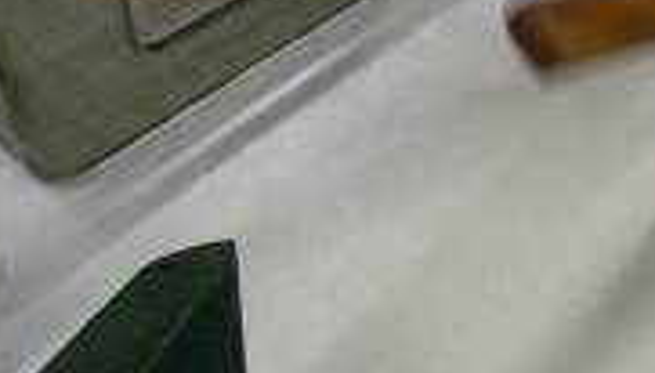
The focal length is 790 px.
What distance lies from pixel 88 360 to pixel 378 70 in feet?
0.695

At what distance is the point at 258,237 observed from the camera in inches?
9.02

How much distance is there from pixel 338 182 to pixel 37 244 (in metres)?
0.085

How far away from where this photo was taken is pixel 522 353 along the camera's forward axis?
0.691 ft

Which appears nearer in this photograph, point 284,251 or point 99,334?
point 99,334

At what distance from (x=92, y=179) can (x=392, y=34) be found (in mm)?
116

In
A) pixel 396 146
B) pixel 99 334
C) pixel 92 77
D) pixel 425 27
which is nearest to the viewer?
pixel 99 334

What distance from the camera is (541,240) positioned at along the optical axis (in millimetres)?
234

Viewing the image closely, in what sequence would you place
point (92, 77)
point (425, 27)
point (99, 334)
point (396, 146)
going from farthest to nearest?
point (425, 27)
point (396, 146)
point (92, 77)
point (99, 334)

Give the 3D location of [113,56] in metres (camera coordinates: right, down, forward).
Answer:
(-0.055, -0.034, 0.218)

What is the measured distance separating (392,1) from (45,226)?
0.483 feet

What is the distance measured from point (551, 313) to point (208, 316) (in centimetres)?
15.4

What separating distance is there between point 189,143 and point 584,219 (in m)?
0.125

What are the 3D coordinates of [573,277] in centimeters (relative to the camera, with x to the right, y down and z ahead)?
(7.4, 2.7, 22.7)

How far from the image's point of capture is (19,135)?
0.223 metres

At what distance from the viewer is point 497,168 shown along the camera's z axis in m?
0.251

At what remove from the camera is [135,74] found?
22.8 cm

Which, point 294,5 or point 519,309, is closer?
point 519,309

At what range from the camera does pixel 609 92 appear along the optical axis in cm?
27.7

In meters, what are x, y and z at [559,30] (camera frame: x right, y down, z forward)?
(0.045, -0.030, 0.149)

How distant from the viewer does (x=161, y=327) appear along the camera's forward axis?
0.080 meters

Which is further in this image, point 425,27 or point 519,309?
point 425,27

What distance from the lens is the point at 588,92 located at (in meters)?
0.276
